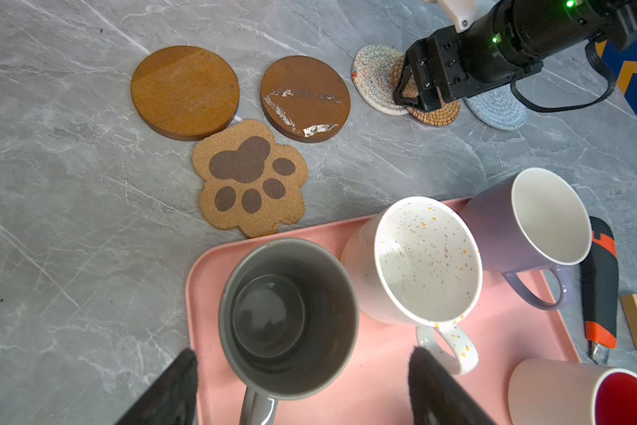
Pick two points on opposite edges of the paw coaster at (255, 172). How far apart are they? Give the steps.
Physical span ≈ 10.8 cm
Edges: (204, 185), (307, 170)
Span in the image = √((307 − 204)² + (185 − 170)²) = 104 px
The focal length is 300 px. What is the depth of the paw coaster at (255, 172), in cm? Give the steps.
Distance from the camera = focal length × physical span / span in the image = 300 × 10.8 / 104 = 31.2 cm
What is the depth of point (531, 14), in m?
0.225
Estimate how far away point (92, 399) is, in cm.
22.7
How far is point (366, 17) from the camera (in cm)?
43.9
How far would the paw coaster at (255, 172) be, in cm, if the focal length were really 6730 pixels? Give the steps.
Distance from the camera = focal length × physical span / span in the image = 6730 × 10.8 / 104 = 698.9 cm
